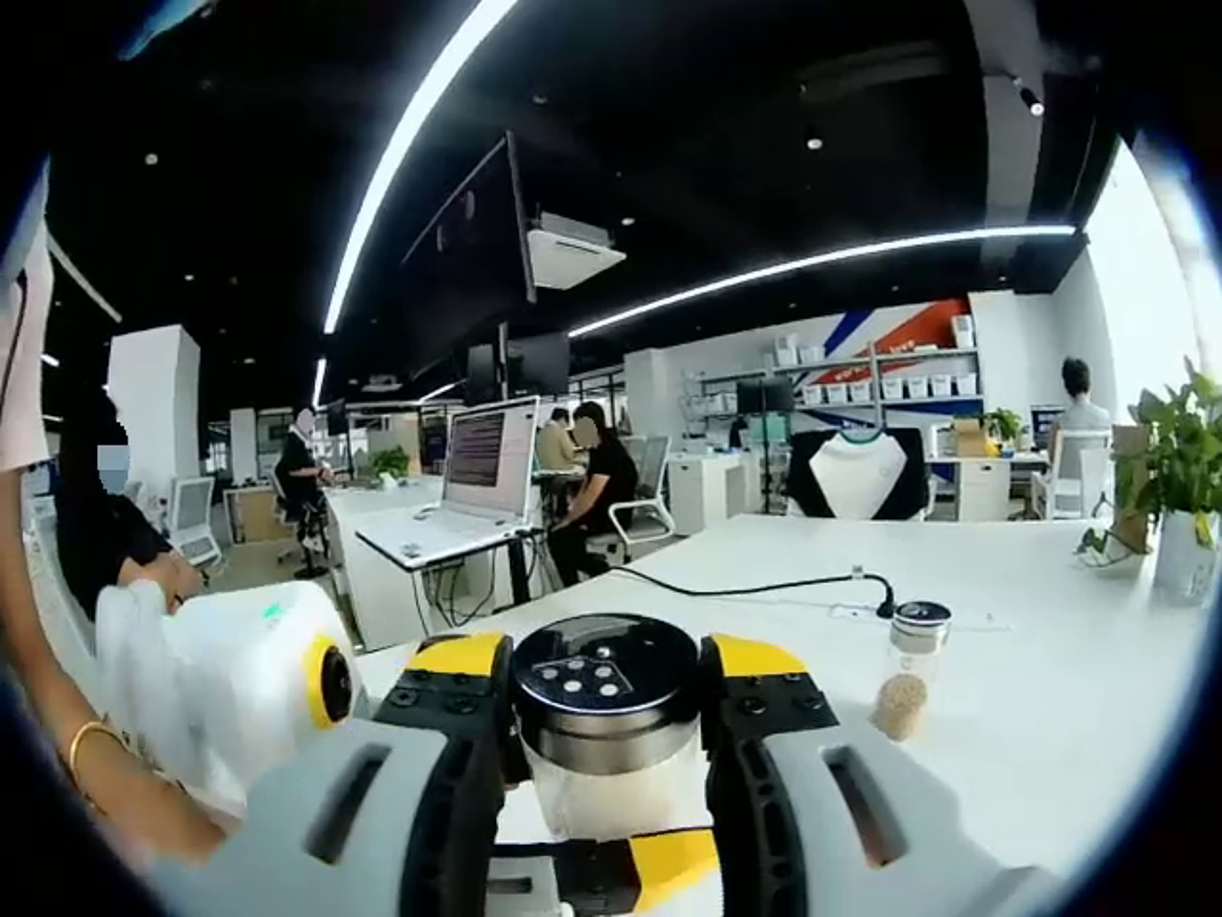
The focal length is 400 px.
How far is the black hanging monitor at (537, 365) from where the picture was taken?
From the lens, the black hanging monitor at (537, 365) is about 205.4 cm away.
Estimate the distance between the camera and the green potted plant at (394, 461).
The scene depth at the green potted plant at (394, 461) is 287.0 cm.
